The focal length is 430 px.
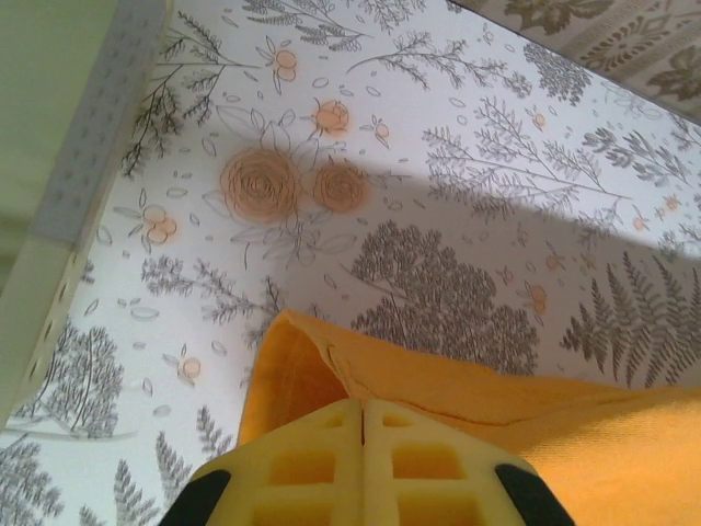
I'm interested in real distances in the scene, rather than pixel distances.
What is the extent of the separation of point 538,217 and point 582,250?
1.60 inches

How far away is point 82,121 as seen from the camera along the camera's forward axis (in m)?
0.116

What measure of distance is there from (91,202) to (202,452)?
127 mm

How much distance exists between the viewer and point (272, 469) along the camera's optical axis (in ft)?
0.226

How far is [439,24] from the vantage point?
26.6 centimetres

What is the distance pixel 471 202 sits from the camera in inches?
10.12

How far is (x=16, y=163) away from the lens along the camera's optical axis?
0.576 feet

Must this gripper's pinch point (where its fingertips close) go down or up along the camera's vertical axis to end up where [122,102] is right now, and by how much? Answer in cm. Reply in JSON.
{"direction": "up", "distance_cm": 8.0}

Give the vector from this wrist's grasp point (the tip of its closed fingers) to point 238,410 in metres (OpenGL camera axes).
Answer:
(-0.056, -0.034, -0.104)

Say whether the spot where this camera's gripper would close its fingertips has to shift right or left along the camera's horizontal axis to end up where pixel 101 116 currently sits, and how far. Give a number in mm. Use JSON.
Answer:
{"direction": "left", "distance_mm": 72}

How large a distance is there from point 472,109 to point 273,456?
0.250 meters

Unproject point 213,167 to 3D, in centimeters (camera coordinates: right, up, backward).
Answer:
(-6.9, 4.7, -20.8)

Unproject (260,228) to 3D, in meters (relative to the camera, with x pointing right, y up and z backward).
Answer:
(-0.047, 0.017, -0.212)

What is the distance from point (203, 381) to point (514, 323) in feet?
0.584

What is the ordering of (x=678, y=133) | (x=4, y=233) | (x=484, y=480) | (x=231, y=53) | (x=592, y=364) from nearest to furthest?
(x=484, y=480), (x=4, y=233), (x=231, y=53), (x=592, y=364), (x=678, y=133)

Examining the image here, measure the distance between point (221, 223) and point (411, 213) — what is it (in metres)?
0.103

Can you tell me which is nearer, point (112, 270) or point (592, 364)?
point (112, 270)

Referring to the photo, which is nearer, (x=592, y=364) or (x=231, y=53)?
(x=231, y=53)

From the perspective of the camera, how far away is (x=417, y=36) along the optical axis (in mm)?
259

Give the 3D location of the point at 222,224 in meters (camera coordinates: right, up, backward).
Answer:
(-0.064, 0.019, -0.206)

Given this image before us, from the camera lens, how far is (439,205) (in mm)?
249

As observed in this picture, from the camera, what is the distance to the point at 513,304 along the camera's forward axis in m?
0.259

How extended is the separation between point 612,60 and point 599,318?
0.656 feet

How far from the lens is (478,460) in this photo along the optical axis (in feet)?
0.214

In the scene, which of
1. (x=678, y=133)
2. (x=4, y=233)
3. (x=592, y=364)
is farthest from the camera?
(x=678, y=133)

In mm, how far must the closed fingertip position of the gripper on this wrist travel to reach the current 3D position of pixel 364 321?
131

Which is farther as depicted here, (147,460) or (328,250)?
(328,250)
